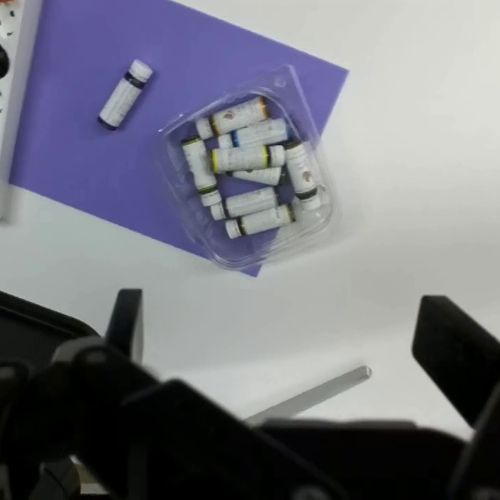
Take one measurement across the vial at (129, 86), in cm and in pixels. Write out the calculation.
Real size ≈ 7.9 cm
Edge pixels: (104, 127), (145, 63)
Size in pixels = √((145 - 104)² + (127 - 63)²) = 76 px
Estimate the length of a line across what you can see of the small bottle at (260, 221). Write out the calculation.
Real size ≈ 7.9 cm
Edge pixels: (226, 231), (294, 212)
Size in pixels = √((294 - 226)² + (231 - 212)²) = 71 px
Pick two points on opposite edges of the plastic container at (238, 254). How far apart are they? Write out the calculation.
Real size ≈ 17.7 cm
Edge pixels: (175, 204), (320, 148)
Size in pixels = √((320 - 175)² + (204 - 148)²) = 155 px
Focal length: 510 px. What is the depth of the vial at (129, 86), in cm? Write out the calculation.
Distance = focal length · real size / size in pixels = 510 · 7.9 / 76 = 53.0 cm
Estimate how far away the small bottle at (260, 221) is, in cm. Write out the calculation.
Distance = focal length · real size / size in pixels = 510 · 7.9 / 71 = 56.7 cm
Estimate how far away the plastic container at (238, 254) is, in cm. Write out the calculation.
Distance = focal length · real size / size in pixels = 510 · 17.7 / 155 = 58.2 cm
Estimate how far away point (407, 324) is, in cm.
64.1
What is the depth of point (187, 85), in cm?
55.1
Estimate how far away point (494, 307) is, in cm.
61.7
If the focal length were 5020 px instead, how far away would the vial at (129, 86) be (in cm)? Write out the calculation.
Distance = focal length · real size / size in pixels = 5020 · 7.9 / 76 = 521.8 cm
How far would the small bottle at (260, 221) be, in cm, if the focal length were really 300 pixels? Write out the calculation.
Distance = focal length · real size / size in pixels = 300 · 7.9 / 71 = 33.4 cm
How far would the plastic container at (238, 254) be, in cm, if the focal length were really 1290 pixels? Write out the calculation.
Distance = focal length · real size / size in pixels = 1290 · 17.7 / 155 = 147.3 cm
